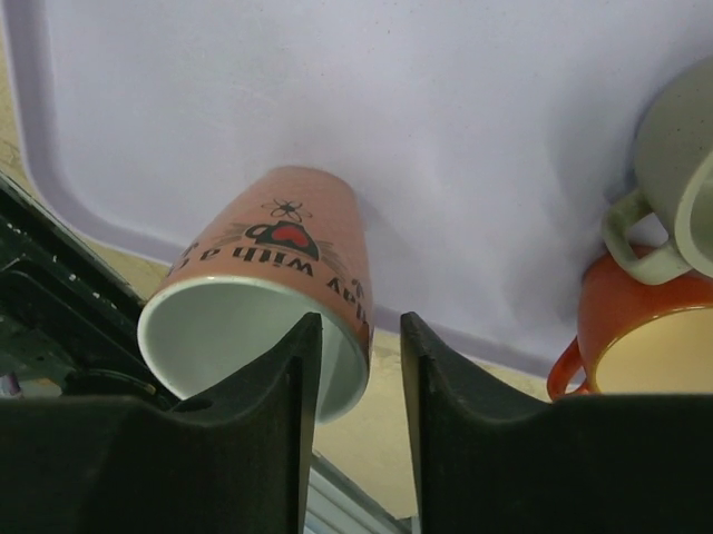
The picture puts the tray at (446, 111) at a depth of seventeen centimetres.
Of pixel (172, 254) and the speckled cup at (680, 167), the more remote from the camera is pixel (172, 254).
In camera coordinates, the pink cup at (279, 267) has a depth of eleven centimetres.
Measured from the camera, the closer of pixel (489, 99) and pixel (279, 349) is pixel (279, 349).
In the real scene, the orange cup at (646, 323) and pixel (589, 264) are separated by six centimetres, point to point.
